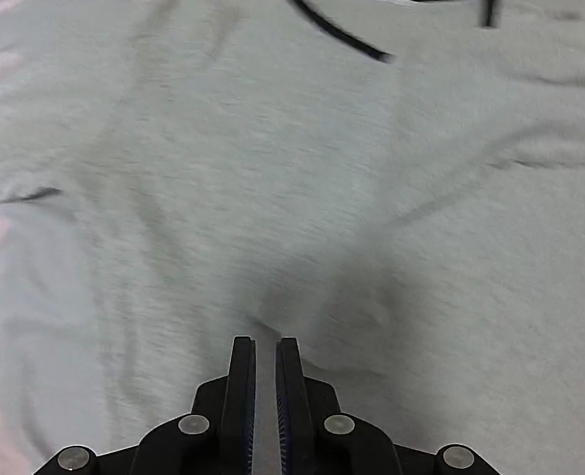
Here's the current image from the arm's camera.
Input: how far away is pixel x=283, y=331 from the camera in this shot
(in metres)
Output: Close to 0.174 metres.
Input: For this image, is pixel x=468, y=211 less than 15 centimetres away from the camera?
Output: No.
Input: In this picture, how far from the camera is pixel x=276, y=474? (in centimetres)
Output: Close to 15.1 centimetres.
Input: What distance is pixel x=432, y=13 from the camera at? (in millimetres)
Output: It's about 255 millimetres away.
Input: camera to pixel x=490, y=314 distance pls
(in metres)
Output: The depth is 0.176 metres.
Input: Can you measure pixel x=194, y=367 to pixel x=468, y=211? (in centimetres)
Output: It comes to 16.1 centimetres.
